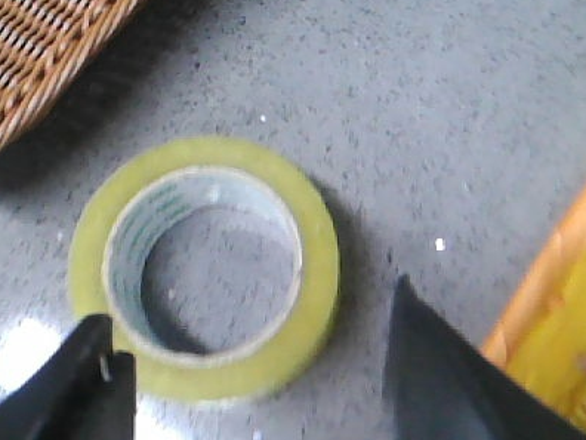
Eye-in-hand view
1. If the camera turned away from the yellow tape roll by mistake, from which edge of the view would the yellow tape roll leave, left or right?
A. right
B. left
B.
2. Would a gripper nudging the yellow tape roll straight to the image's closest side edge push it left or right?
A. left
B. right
A.
